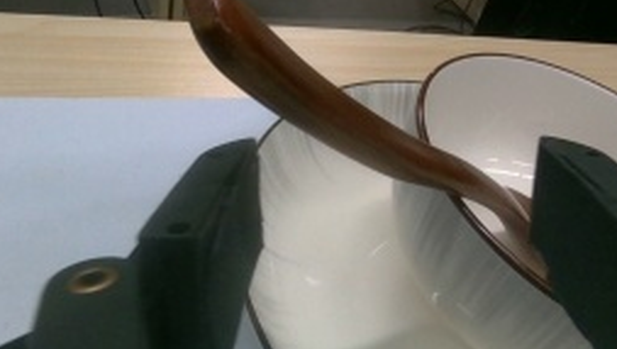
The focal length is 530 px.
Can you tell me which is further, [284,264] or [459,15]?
[459,15]

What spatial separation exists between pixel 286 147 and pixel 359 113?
4.28 inches

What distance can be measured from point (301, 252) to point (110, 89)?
14.5 centimetres

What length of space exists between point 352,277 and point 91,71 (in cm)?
17.8

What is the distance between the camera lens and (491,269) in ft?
0.40

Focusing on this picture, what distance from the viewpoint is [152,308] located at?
6.8cm

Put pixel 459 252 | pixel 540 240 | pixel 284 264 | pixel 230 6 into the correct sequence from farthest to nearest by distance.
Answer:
pixel 284 264, pixel 459 252, pixel 540 240, pixel 230 6

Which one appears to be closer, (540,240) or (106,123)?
(540,240)

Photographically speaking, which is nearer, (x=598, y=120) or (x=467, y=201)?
(x=467, y=201)

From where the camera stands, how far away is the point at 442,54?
373mm

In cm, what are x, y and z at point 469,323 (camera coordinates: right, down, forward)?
(4.2, 3.8, 13.7)

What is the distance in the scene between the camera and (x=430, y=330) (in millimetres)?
178

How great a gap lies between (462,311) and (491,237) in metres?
0.03

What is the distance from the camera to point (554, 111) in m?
0.19

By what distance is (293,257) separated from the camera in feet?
0.60

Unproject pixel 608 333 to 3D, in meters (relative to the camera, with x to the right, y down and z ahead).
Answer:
(0.043, 0.023, 0.075)

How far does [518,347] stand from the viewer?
0.13 meters

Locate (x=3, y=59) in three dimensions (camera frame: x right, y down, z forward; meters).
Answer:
(-0.149, -0.057, 0.267)

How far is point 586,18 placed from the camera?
1.34m

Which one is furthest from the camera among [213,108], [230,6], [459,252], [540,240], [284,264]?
[213,108]

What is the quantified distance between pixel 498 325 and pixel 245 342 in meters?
0.08

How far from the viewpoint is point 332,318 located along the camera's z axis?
0.573 feet

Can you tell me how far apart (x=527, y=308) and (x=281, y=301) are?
3.04 inches
